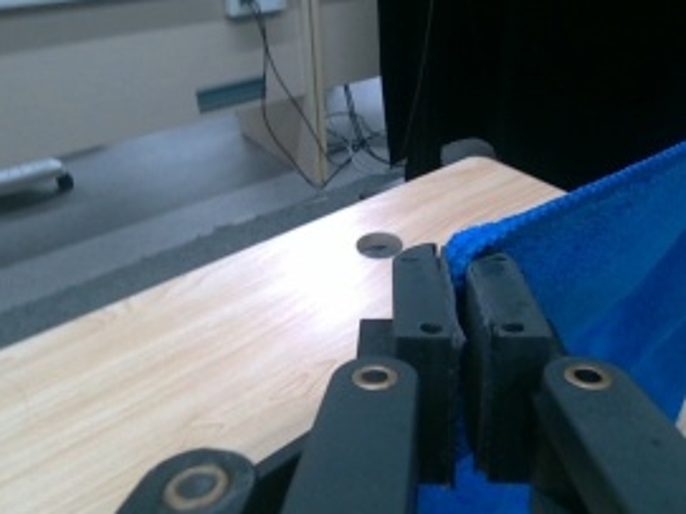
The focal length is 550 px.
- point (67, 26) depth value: 130.1 cm
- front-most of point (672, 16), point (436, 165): Point (672, 16)
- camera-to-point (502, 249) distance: 11.3 cm
